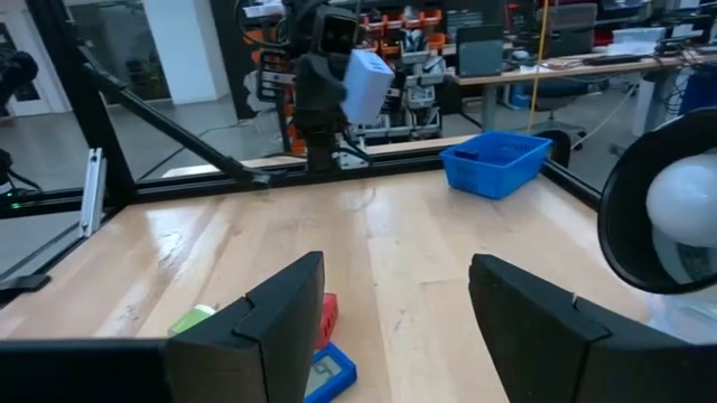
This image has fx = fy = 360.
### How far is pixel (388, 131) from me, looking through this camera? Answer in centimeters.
220.9cm

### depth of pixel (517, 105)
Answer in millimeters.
3619mm

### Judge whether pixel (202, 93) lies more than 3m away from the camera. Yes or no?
yes

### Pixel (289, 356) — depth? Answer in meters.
0.073m

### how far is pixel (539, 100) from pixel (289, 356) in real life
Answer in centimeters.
324.8cm

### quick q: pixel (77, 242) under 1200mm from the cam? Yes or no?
yes

